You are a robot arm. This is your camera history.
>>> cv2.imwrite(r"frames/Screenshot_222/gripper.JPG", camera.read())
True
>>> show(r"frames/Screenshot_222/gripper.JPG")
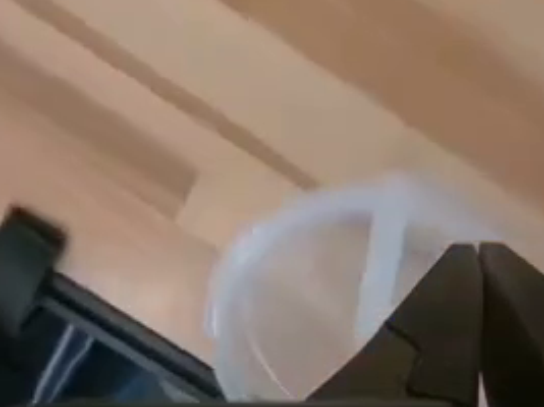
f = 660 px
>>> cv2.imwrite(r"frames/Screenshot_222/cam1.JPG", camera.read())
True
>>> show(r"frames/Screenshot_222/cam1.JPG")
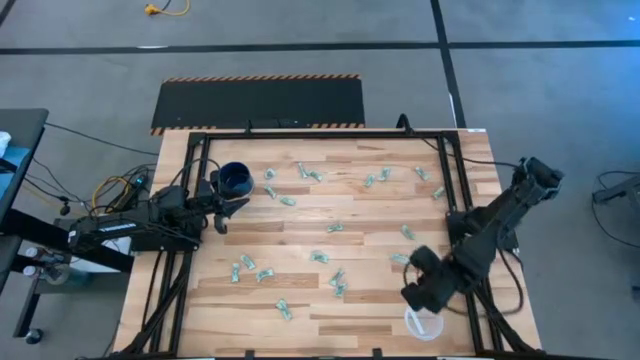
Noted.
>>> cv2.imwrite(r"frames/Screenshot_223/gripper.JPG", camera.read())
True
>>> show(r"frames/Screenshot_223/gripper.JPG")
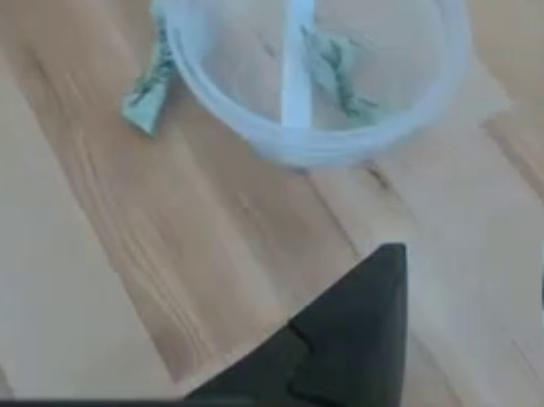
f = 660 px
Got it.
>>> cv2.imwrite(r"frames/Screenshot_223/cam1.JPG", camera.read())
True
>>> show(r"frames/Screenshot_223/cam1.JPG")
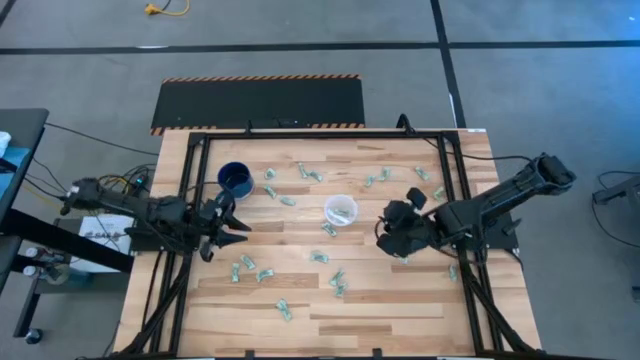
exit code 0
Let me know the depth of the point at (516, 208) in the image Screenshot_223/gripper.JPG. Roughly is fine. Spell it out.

Ten inches.

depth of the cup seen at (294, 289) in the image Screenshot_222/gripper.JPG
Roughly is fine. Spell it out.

Ten inches.

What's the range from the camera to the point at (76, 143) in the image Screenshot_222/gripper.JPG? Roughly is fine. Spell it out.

Eleven inches.

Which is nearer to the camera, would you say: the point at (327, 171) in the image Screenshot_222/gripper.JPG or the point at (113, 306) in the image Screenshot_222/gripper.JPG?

The point at (327, 171) in the image Screenshot_222/gripper.JPG.

